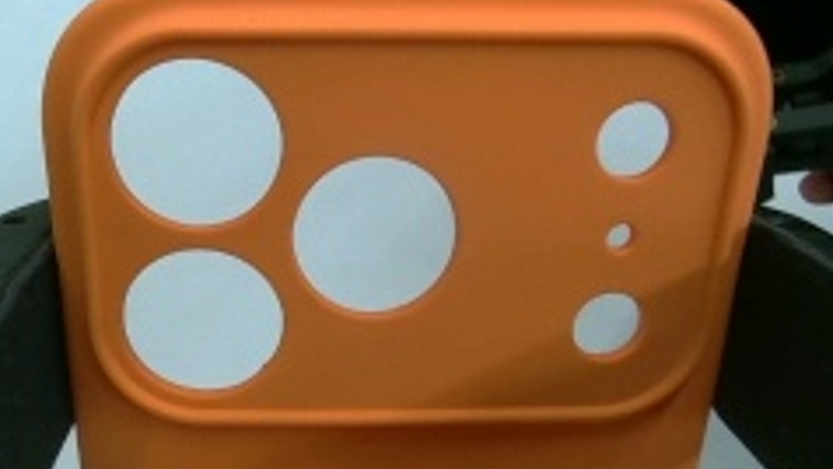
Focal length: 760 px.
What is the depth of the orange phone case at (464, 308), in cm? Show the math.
True size ≈ 6.9 cm
Endpoints: (64, 308), (729, 308)
Size in the image = 729 − 64 = 665 px
Distance = focal length × true size / size in the image = 760 × 6.9 / 665 = 7.9 cm
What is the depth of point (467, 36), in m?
0.068
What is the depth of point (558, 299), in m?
0.076
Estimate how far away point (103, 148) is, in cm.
7.3
